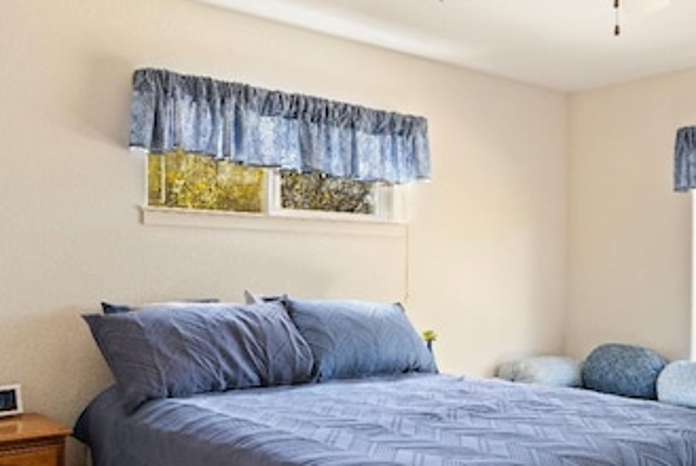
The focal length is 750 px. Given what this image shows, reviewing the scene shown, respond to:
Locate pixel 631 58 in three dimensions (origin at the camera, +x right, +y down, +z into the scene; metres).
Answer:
(1.44, -0.88, 3.99)

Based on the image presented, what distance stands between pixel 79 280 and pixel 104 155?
490 mm

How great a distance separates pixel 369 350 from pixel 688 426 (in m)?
1.25

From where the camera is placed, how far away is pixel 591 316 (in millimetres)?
4597

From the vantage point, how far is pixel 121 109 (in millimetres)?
2922

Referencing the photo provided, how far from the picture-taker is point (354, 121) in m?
3.56

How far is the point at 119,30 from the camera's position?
294 cm

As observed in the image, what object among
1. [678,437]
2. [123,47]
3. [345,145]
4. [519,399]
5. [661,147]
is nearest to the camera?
[678,437]

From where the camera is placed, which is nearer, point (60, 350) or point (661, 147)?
point (60, 350)

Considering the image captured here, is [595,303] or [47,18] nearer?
[47,18]

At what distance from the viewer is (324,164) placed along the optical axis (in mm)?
3427

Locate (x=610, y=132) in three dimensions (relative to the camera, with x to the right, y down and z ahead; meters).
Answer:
(1.54, -0.58, 4.57)

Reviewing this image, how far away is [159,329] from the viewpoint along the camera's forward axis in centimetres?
250

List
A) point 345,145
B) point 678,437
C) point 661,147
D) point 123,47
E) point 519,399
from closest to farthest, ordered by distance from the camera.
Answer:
point 678,437
point 519,399
point 123,47
point 345,145
point 661,147

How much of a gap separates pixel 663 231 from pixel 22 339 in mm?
3358

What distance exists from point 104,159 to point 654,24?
2.42 metres

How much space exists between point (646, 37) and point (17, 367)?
3070 mm

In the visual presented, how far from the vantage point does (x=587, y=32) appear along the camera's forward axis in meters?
3.59

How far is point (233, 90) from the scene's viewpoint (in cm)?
314

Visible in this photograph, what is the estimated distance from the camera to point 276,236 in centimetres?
334

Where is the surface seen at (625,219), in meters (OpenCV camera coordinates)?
(1.60, -0.07, 4.46)

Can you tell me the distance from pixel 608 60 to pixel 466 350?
1681 millimetres
